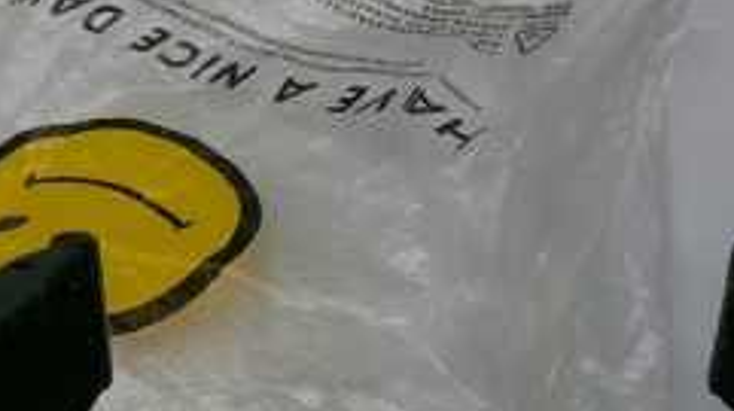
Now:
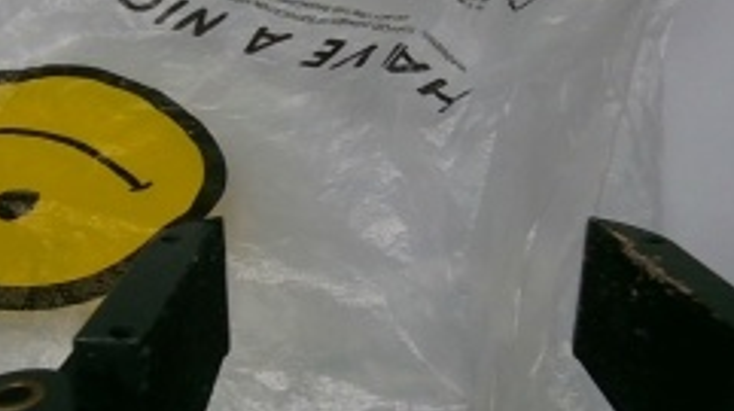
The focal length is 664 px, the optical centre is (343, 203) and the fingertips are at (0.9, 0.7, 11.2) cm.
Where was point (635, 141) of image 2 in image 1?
[641, 170]
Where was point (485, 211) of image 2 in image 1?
[502, 238]
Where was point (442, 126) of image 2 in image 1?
[459, 162]
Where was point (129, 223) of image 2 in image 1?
[173, 258]
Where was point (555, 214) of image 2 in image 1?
[565, 236]
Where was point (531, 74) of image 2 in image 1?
[541, 111]
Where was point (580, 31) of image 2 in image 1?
[585, 70]
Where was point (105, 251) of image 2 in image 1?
[152, 283]
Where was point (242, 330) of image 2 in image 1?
[278, 353]
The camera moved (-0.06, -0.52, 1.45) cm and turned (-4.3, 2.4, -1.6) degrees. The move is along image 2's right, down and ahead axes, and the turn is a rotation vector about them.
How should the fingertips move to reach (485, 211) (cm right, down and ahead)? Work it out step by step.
Same point in image 1: (502, 238)
Lens distortion: small
Without the rotation = (502, 238) rotated by (4.3, -2.4, 1.6) degrees = (472, 192)
Shift in y = 192 − 211 = -19 px
Pixels from centre = 192 − 203 = -11 px
Depth = (focal length × move down − pixels from centre × move ahead) ÷ shift = (664 × (-0.52) − (-11) × 1.45) ÷ (-19) = (-345.28 − (-15.95)) ÷ (-19) = -329.33 ÷ (-19) = 17.3 cm
Right of the camera = (x − centre x) × depth ÷ focal length = (485 − 343) × 17.3 ÷ 664 = 3.7 cm
Down from the camera = (y − centre y) × depth ÷ focal length = (211 − 203) × 17.3 ÷ 664 = 0.2 cm
From the fingertips = (right, down, depth) − fingertips = (3.7, 0.2, 17.3) − (0.9, 0.7, 11.2) = (2.8, -0.5, 6.1) cm
Is that point where the fingertips would close? no
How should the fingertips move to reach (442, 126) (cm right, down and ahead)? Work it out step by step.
Same point in image 1: (459, 162)
Lens distortion: small
Without the rotation = (459, 162) rotated by (4.3, -2.4, 1.6) degrees = (433, 115)
Shift in y = 115 − 126 = -11 px
Pixels from centre = 115 − 203 = -88 px
Depth = (focal length × move down − pixels from centre × move ahead) ÷ shift = (664 × (-0.52) − (-88) × 1.45) ÷ (-11) = (-345.28 − (-127.6)) ÷ (-11) = -217.68 ÷ (-11) = 19.8 cm
Right of the camera = (x − centre x) × depth ÷ focal length = (442 − 343) × 19.8 ÷ 664 = 3.0 cm
Down from the camera = (y − centre y) × depth ÷ focal length = (126 − 203) × 19.8 ÷ 664 = -2.3 cm
From the fingertips = (right, down, depth) − fingertips = (3.0, -2.3, 19.8) − (0.9, 0.7, 11.2) = (2.1, -3.0, 8.6) cm
Is that point where the fingertips would close? no
